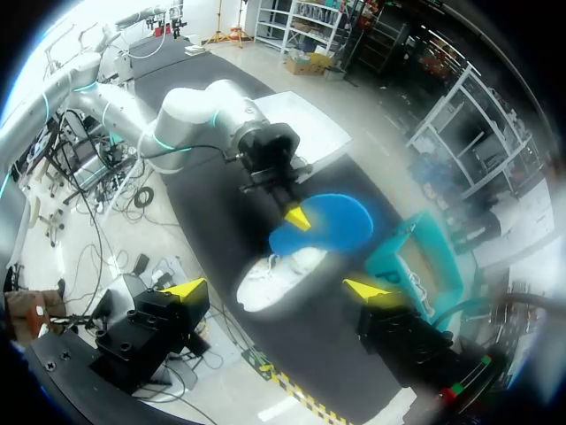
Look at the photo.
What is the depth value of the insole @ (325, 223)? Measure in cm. 24.7 cm
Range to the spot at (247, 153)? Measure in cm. 29.3 cm
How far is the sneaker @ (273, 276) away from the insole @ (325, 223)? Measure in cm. 22.1 cm
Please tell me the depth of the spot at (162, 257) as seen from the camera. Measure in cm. 113.4 cm
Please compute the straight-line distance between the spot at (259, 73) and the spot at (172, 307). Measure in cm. 332.7 cm
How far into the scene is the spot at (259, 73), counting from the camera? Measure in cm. 242.1 cm
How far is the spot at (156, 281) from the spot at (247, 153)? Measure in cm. 108.1 cm
